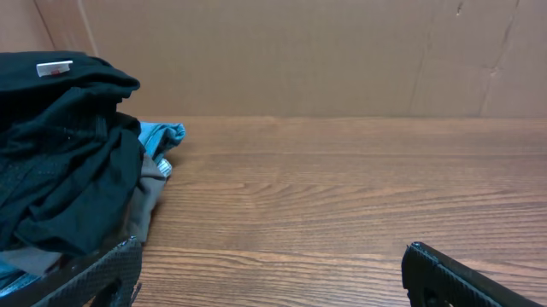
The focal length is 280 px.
Query: To point the jaws dead-on at the small white tag, how much should they move horizontally and vertically in the gripper's own frame (cm)? A rough figure will do. Use a full sentence.
Result: In the plane normal to the approach direction, the tool must move to align with the small white tag by 19 cm to the left and 3 cm up.
Query: In the photo, does the black cloth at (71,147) appear to the left of the hand?
Result: Yes
Query: How far in front of the tool tip does the small white tag sit along the tool axis, ignoring sideways offset (cm)? A rough figure will do. Use a full sentence.
Result: To be level with the small white tag, the gripper must still advance 18 cm.
Query: With 9 cm more along my pointing direction, would I still be short of the black cloth?
Result: Yes
